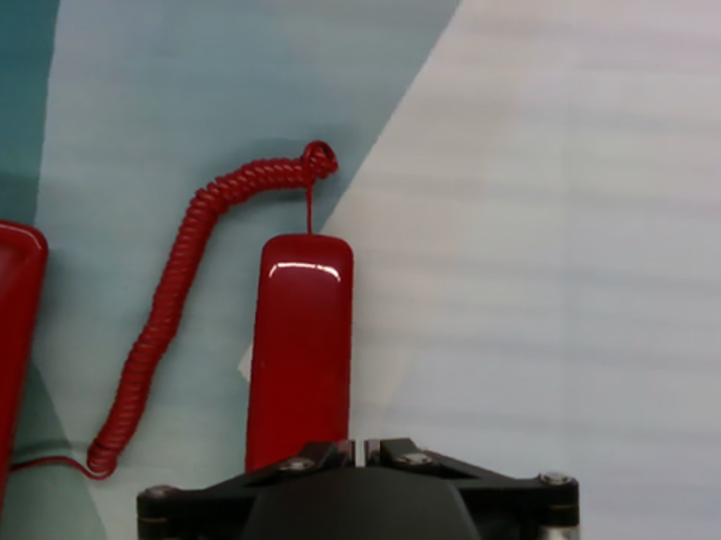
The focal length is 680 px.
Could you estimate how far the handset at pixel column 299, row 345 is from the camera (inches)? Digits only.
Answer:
12.4
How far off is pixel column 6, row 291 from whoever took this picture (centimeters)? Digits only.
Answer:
31.3
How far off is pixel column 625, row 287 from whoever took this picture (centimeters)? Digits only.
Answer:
34.9
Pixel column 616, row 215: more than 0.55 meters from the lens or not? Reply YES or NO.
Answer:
NO
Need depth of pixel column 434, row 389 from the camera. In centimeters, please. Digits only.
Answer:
35.1
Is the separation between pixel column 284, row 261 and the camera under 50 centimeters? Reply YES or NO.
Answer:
YES
